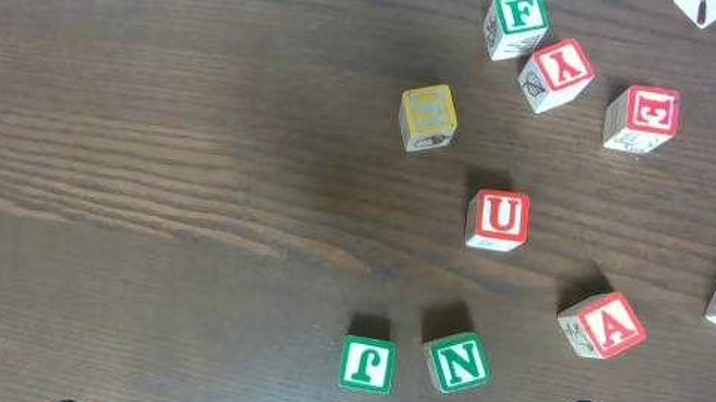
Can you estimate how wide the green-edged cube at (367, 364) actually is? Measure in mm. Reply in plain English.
A grasp on the green-edged cube at (367, 364) requires a jaw opening of about 31 millimetres.
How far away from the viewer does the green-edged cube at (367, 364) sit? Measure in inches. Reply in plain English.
The z-distance from the camera to the green-edged cube at (367, 364) is 11.3 inches.
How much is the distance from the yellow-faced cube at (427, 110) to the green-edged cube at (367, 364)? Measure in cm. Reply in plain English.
The yellow-faced cube at (427, 110) and the green-edged cube at (367, 364) are 16.5 centimetres apart.
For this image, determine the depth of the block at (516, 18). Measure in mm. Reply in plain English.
The distance between the lens and the block at (516, 18) is 318 millimetres.
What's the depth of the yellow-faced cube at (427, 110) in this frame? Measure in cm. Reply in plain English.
Relative to the camera, the yellow-faced cube at (427, 110) sits at a depth of 31.1 centimetres.
